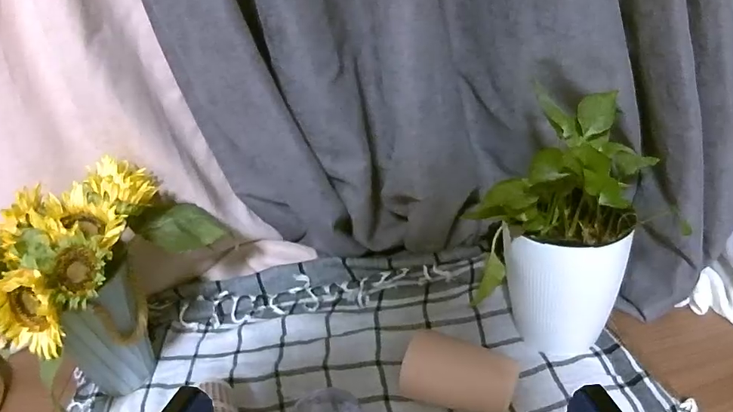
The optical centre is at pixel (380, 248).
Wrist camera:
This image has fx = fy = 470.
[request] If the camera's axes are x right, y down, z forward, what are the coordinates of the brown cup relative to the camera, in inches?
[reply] 2.5, 4.2, 16.7
